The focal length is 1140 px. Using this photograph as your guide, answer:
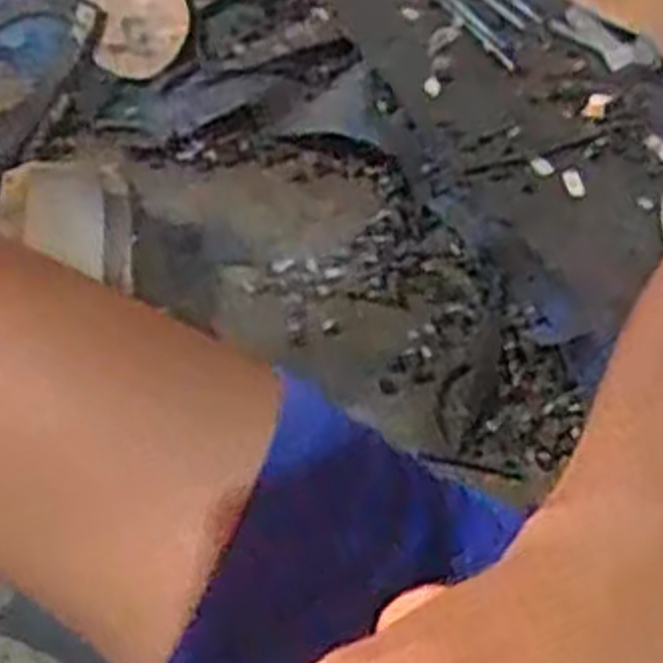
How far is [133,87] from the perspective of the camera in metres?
0.897

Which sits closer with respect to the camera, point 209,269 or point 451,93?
point 209,269

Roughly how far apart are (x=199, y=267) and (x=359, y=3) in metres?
0.342

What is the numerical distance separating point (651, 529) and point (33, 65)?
2.473 feet

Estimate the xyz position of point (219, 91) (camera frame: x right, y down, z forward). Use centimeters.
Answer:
(-9.0, -19.1, 90.2)

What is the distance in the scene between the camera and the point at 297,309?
2.528 feet

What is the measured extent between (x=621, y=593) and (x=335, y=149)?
0.679 metres

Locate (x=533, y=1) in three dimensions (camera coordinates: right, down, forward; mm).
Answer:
(171, -284, 1007)

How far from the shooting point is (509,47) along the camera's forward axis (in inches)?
37.84

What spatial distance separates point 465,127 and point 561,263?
0.148 m

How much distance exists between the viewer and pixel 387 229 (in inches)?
32.91

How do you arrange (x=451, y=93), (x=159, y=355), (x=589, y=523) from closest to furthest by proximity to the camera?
(x=589, y=523) → (x=159, y=355) → (x=451, y=93)

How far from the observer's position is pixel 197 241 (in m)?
0.792

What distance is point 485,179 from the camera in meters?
0.866

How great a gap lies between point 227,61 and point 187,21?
0.211 ft

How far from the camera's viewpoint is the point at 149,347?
39.9 centimetres

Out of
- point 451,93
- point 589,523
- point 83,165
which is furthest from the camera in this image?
point 451,93

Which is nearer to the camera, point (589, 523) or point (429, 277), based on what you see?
point (589, 523)

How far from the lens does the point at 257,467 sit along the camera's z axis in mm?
396

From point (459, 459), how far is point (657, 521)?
46.4 centimetres

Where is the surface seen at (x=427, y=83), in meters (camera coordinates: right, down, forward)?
(0.075, -0.199, 0.927)

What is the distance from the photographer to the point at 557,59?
95.1cm

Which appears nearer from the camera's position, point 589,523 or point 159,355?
point 589,523
